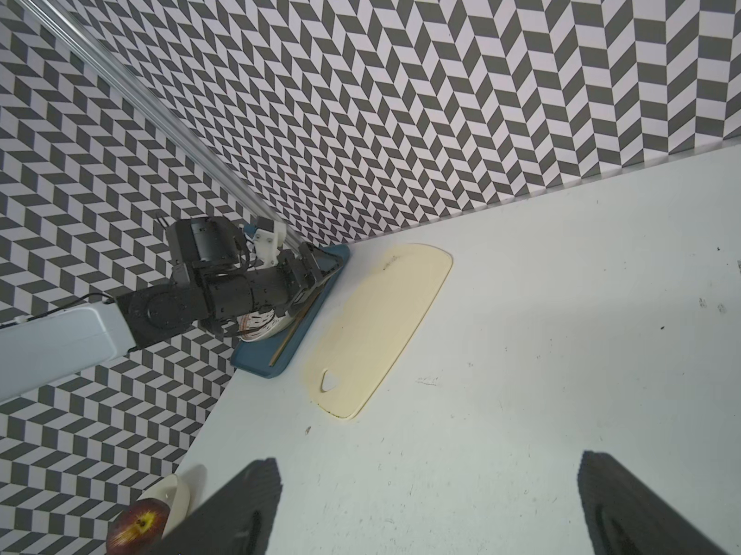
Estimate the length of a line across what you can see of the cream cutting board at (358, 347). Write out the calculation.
Real size: about 27.8 cm
Edges: (319, 406), (428, 245)
Size in pixels = sqrt((428 - 319)^2 + (406 - 245)^2) = 194 px
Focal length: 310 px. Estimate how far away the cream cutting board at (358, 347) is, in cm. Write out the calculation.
Distance from the camera = focal length * real size / size in pixels = 310 * 27.8 / 194 = 44.4 cm
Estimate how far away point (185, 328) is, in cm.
35.8
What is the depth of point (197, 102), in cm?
58.5
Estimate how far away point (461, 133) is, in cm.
45.0
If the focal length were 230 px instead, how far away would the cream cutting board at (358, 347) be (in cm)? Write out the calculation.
Distance from the camera = focal length * real size / size in pixels = 230 * 27.8 / 194 = 33.0 cm
